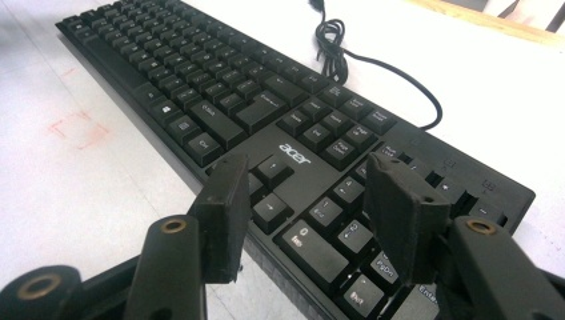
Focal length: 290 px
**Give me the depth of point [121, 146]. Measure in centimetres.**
21.0

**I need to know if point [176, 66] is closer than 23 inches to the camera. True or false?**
True

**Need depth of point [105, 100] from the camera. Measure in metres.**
0.246

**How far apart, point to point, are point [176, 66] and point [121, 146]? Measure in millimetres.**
80

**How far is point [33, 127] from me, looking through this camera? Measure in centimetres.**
22.4

